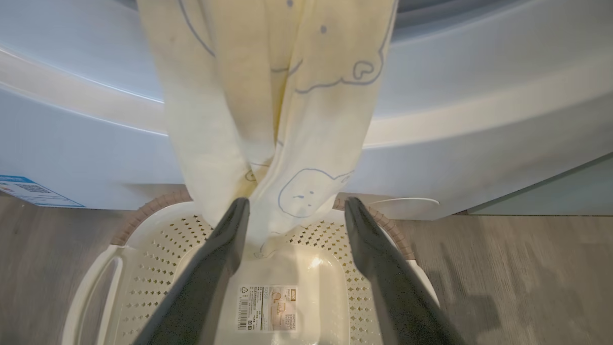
Say which is more distant from the camera: the spot at pixel 356,288 or the spot at pixel 152,127.
=> The spot at pixel 356,288
What's the straight distance from the spot at pixel 157,204 over to the spot at pixel 464,43?
=> About 276 millimetres
Which one is more distant from the lens: the spot at pixel 290,264 or the spot at pixel 464,43?
=> The spot at pixel 290,264
